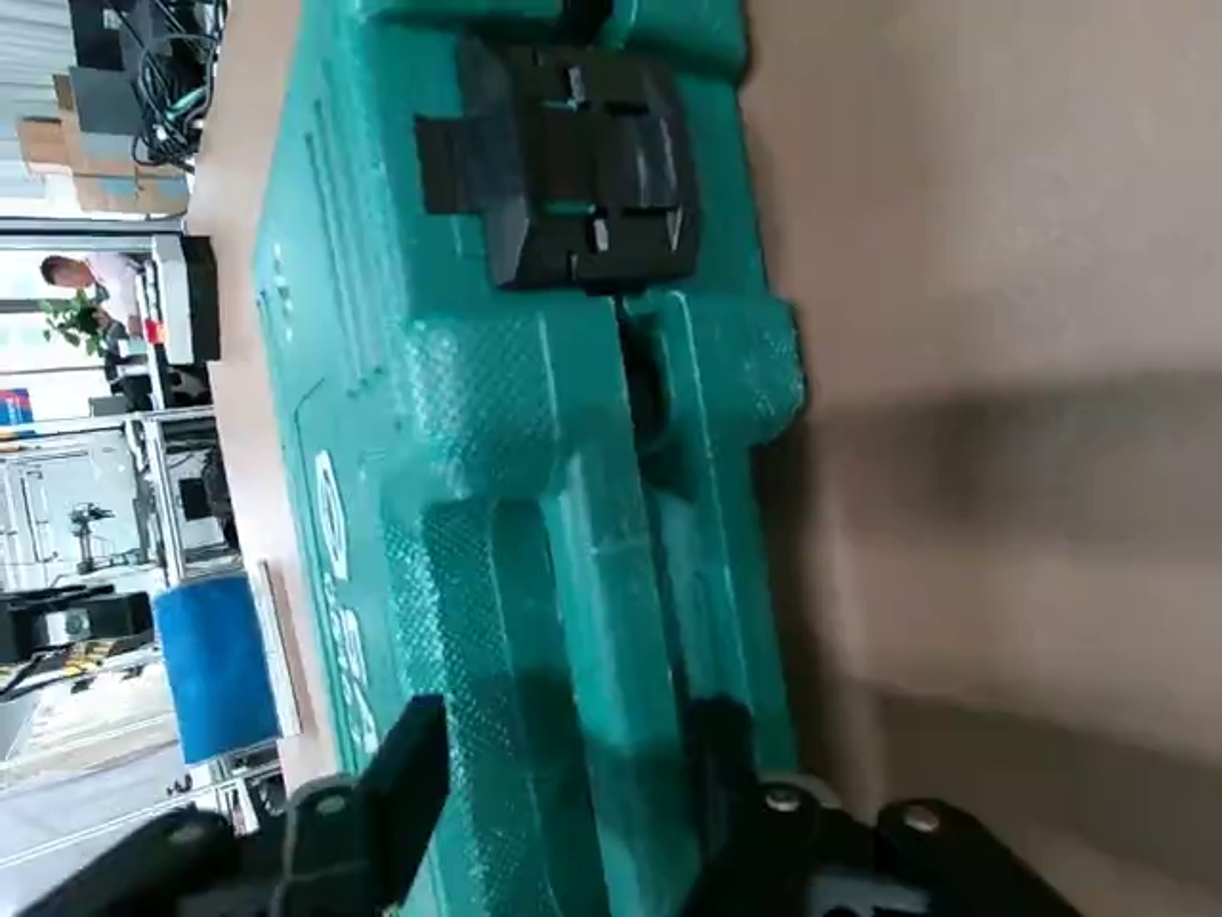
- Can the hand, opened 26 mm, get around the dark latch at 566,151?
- no
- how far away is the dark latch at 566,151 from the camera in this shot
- approximately 138 mm
